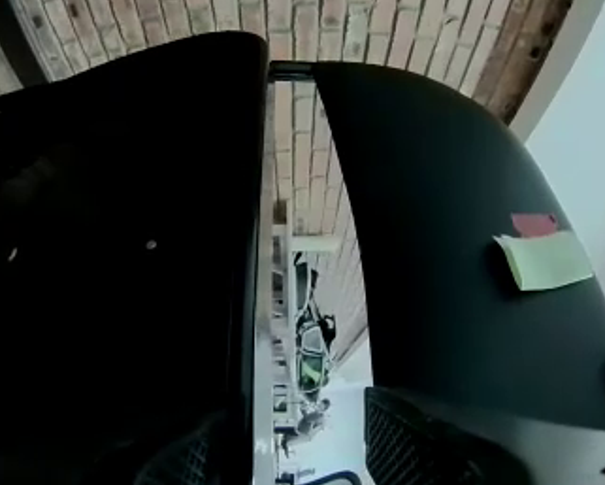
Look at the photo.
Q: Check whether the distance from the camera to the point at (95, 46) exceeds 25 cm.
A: yes
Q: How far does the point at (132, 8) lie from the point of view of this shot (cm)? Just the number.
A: 46
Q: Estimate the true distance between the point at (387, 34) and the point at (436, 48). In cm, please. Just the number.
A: 13
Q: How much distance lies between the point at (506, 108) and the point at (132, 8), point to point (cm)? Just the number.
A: 101
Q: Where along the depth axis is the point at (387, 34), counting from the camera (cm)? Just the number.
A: 56
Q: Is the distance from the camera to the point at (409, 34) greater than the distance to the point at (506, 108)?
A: no
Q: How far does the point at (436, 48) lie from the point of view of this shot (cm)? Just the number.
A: 59
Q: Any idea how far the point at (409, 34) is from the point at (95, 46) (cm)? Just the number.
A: 74
